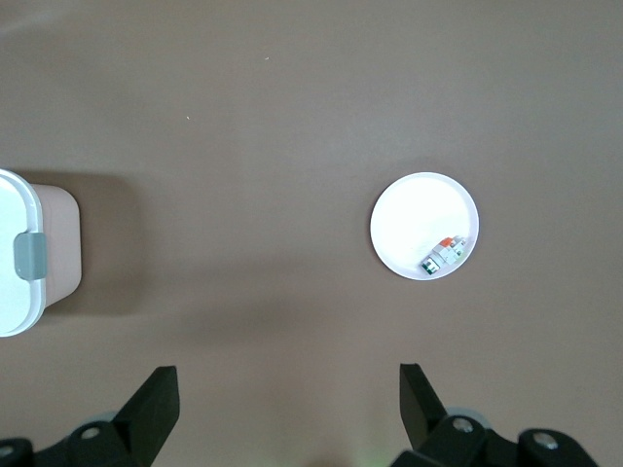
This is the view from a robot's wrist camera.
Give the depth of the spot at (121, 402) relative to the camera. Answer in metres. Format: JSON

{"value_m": 0.701}

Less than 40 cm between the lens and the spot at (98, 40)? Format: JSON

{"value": false}

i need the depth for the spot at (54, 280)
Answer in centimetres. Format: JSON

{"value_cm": 56.7}

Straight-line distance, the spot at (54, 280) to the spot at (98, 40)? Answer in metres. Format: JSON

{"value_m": 0.404}

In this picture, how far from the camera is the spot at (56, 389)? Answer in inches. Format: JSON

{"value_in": 27.6}

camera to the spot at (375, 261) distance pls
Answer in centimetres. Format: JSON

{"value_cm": 66.6}

